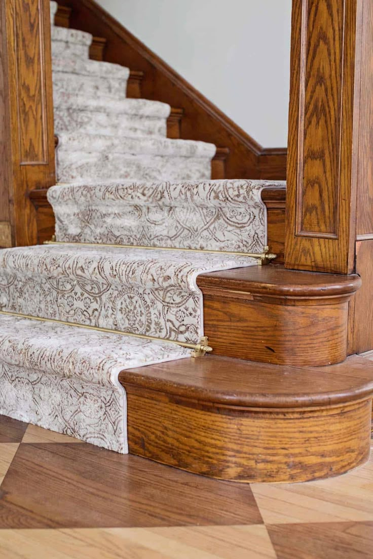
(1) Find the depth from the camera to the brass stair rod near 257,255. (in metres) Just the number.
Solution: 3.56
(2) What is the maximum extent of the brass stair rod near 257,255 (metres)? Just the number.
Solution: 0.75
